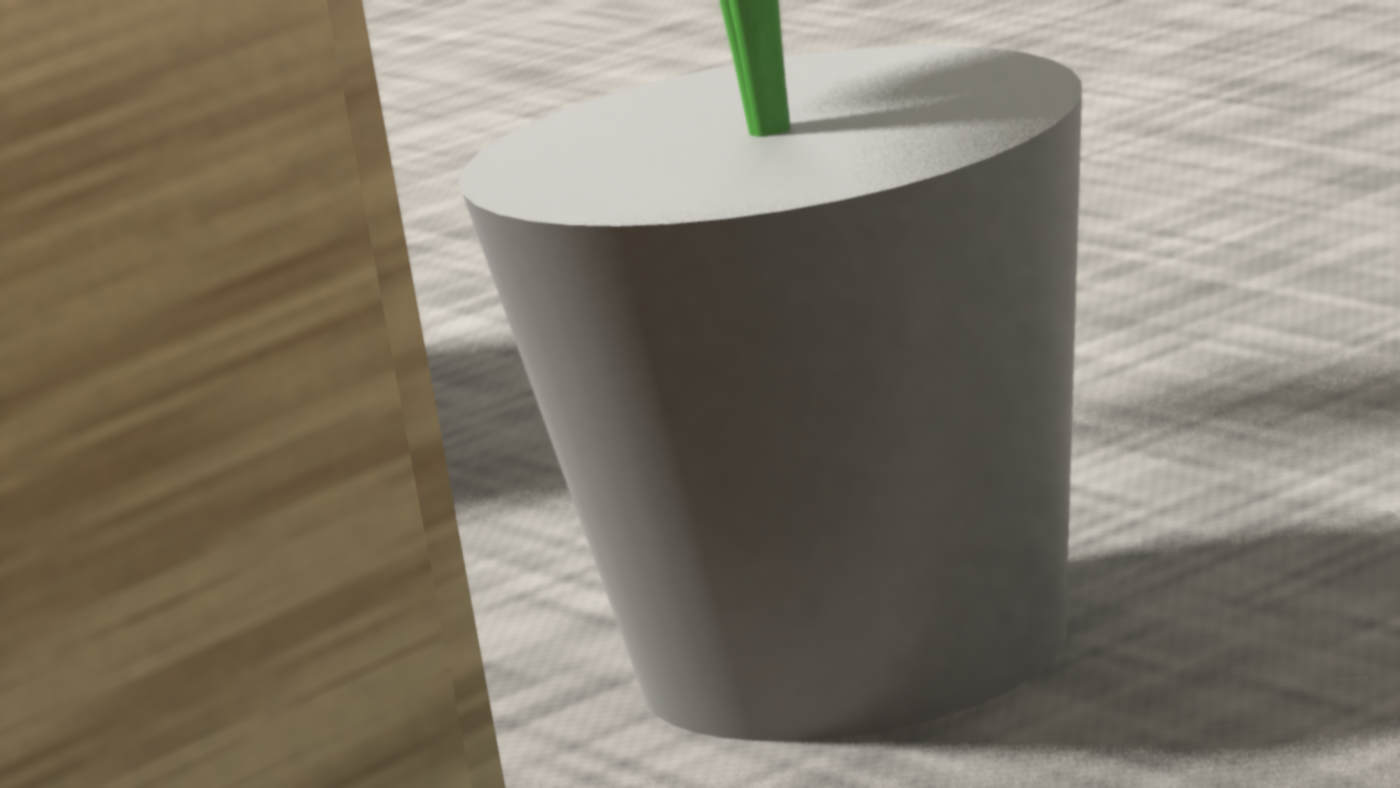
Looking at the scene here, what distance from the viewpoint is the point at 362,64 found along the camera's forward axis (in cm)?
44.9

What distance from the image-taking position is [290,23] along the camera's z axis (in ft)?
1.44

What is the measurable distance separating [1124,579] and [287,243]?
26.4 cm

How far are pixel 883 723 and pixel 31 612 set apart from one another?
9.23 inches

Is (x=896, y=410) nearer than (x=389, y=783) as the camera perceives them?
No

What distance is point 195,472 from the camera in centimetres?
43.6

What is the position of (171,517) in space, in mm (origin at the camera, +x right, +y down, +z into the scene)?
(-45, 11, 435)

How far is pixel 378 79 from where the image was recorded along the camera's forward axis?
1.05m

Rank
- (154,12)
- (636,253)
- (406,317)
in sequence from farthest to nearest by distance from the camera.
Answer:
(636,253) → (406,317) → (154,12)

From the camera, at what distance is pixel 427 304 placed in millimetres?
874

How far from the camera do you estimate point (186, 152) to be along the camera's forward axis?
43.2cm

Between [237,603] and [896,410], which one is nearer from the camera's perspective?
[237,603]

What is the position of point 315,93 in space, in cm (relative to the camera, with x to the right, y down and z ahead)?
(-3.3, -2.6, 44.1)

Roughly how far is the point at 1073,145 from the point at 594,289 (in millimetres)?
64

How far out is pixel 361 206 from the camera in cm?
44.6

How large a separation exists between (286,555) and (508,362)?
38.9 cm

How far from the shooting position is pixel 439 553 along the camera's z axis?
0.46m

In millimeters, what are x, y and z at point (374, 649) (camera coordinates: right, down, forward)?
(-29, 23, 452)

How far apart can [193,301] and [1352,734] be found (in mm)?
227

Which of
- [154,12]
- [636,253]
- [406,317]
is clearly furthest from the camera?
[636,253]

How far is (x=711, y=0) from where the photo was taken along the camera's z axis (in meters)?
1.07

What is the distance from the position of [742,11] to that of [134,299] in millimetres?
224
